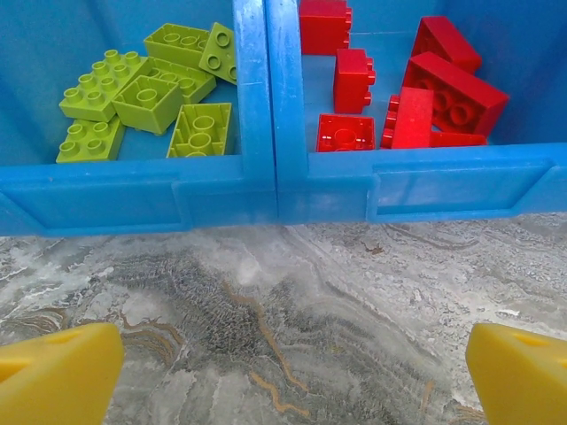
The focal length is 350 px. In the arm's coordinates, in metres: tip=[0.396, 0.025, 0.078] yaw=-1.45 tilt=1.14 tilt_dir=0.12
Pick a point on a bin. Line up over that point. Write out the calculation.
Bin: pixel (515, 176)
Spot straight below the gripper: (294, 396)
Gap right in the image: about 0.093 m
Gap up in the image: about 0.071 m
Image right, in the arm's axes = (cos(yaw), sin(yaw)) = (cos(-1.45), sin(-1.45)) = (0.121, -0.993)
Image up, in the arm's axes = (-sin(yaw), cos(yaw)) = (0.993, 0.121)
Move = gap right * image right + gap up * image up = 0.093 * (0.121, -0.993) + 0.071 * (0.993, 0.121) = (0.082, -0.084) m
Goal = tip + move = (0.396, 0.025) + (0.082, -0.084) = (0.478, -0.059) m
Distance to move = sqrt(0.082^2 + (-0.084)^2) = 0.117 m
Lined up before moving (within 0.02 m)? 0.117 >= 0.02, so no
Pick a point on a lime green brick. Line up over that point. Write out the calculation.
Lime green brick: pixel (87, 101)
Spot straight below the gripper: (294, 396)
Gap right in the image: about -0.131 m
Gap up in the image: about 0.163 m
Image right, in the arm's axes = (cos(yaw), sin(yaw)) = (cos(-1.45), sin(-1.45)) = (0.121, -0.993)
Image up, in the arm's axes = (-sin(yaw), cos(yaw)) = (0.993, 0.121)
Move = gap right * image right + gap up * image up = -0.131 * (0.121, -0.993) + 0.163 * (0.993, 0.121) = (0.146, 0.150) m
Goal = tip + move = (0.396, 0.025) + (0.146, 0.150) = (0.542, 0.175) m
Distance to move = sqrt(0.146^2 + 0.150^2) = 0.209 m
Lined up before moving (within 0.02 m)? 0.209 >= 0.02, so no
